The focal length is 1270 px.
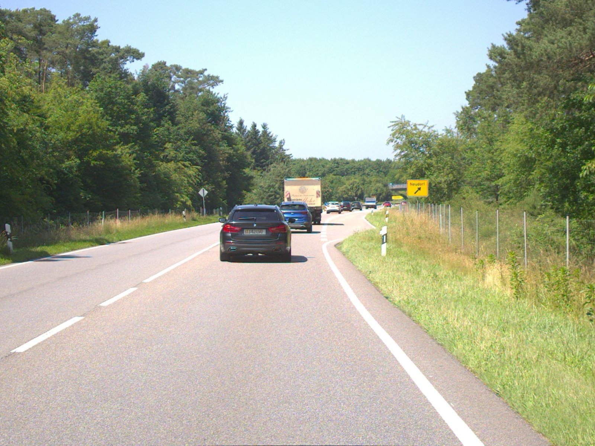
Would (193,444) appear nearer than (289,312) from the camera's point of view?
Yes

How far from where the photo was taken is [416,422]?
8959 mm

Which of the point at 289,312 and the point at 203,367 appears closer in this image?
the point at 203,367

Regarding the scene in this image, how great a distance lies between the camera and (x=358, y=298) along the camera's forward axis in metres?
20.5

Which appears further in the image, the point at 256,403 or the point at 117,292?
the point at 117,292

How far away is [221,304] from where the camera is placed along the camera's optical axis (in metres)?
19.2

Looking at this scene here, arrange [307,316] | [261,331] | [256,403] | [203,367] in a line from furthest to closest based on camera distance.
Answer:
[307,316] → [261,331] → [203,367] → [256,403]

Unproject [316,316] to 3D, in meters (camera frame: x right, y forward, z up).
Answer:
(0.26, 17.24, -1.26)

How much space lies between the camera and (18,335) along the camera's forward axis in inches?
570

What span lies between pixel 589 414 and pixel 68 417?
3.61 metres

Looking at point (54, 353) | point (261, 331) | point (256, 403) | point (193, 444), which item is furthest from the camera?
point (261, 331)

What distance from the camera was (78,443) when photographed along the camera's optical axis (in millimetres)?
8088

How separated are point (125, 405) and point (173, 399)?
441mm

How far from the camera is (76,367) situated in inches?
461

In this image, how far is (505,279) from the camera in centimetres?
2239

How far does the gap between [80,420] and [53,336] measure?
17.5 feet

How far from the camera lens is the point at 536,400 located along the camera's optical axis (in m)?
9.40

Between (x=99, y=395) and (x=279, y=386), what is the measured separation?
1.56 m

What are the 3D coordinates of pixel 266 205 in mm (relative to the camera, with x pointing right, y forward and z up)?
(-786, 32344, 437)

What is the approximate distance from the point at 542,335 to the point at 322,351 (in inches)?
91.2

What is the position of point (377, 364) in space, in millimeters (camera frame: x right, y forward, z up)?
(759, 12119, -1341)

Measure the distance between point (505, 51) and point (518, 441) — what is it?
26642 millimetres

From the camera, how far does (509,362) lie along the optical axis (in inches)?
450
